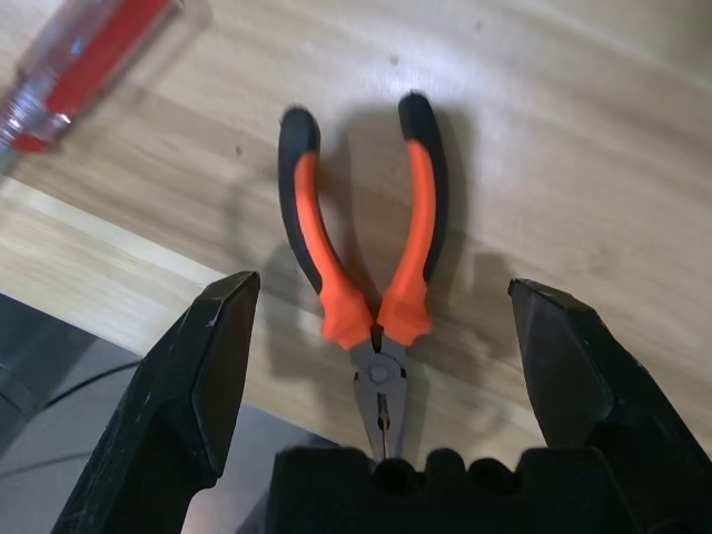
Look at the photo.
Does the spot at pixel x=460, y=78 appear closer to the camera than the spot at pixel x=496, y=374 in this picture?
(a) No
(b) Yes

b

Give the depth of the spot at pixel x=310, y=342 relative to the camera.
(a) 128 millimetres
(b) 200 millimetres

b

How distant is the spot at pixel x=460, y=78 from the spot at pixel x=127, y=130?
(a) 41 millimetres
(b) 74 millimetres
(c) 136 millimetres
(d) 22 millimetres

c

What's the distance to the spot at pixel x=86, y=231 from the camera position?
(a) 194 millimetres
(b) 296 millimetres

a

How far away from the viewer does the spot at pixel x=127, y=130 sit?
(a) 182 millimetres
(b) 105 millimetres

a

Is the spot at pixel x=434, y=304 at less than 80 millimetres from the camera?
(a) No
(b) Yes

a

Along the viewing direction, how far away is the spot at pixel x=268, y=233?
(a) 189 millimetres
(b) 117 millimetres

a

